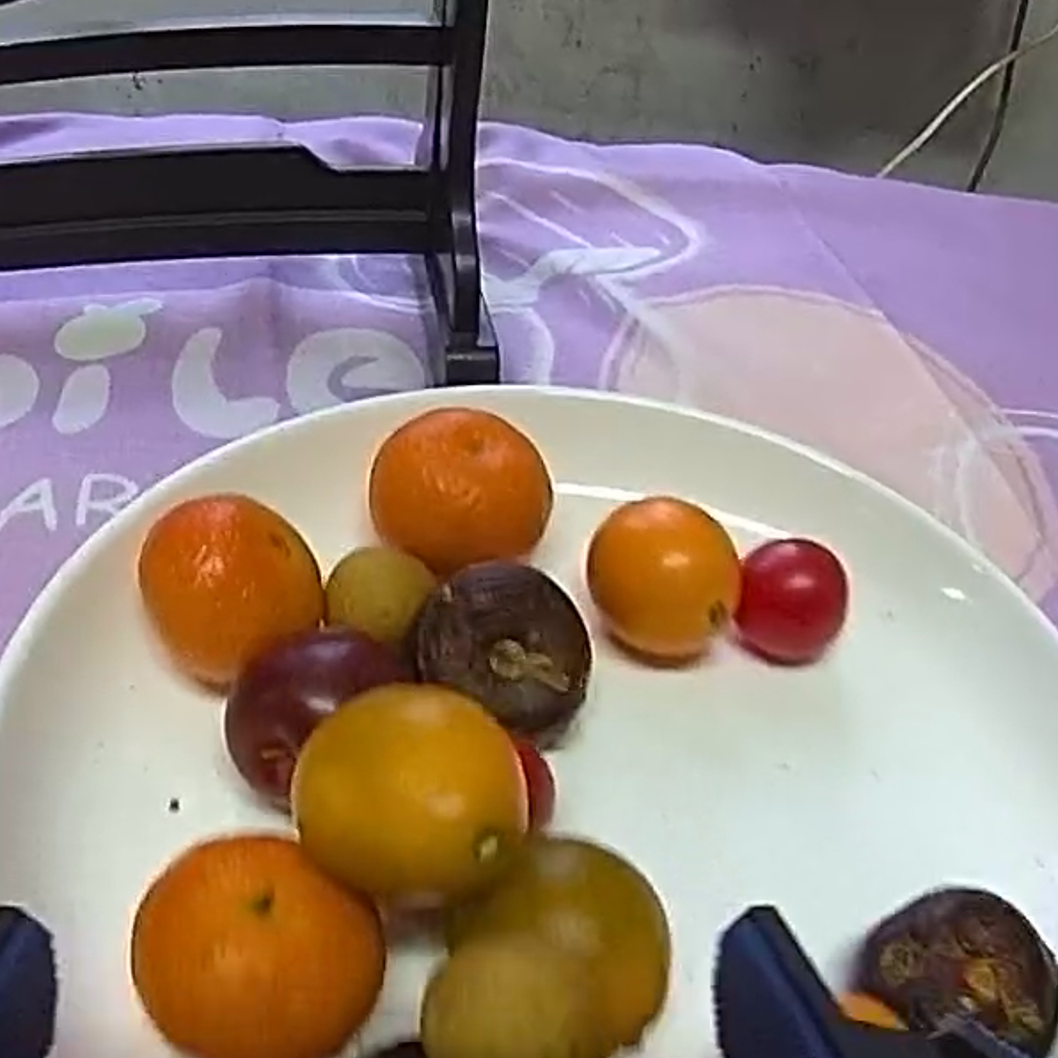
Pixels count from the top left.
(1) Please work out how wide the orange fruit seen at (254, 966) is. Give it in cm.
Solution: 4.3 cm
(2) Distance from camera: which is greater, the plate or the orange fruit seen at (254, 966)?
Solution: The plate
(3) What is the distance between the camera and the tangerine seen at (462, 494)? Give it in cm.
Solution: 25.9 cm
